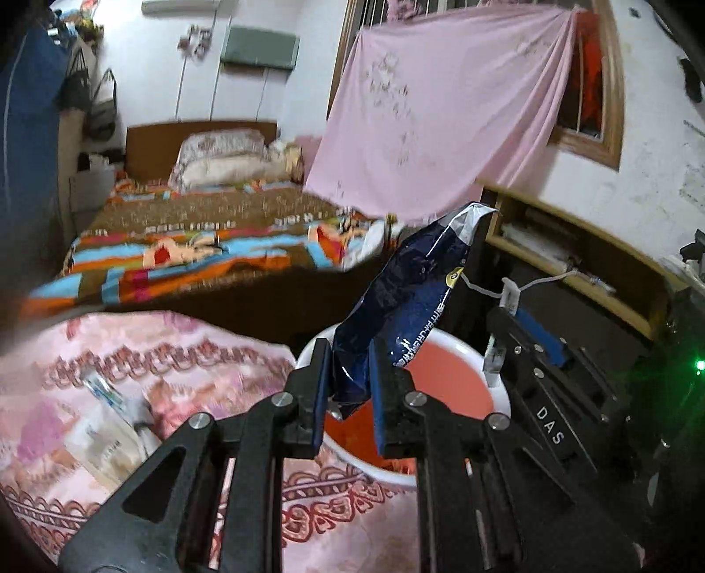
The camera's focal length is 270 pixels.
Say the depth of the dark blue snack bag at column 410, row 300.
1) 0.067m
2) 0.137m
2) 0.137m
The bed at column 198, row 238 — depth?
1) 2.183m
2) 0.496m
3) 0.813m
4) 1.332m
3) 0.813m
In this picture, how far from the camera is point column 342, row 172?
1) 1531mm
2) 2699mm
1) 1531mm
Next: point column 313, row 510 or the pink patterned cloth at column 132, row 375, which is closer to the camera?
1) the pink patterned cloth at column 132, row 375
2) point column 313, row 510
2) point column 313, row 510
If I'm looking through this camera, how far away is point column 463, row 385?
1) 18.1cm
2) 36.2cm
2) 36.2cm
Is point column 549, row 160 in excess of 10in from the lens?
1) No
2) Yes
2) Yes
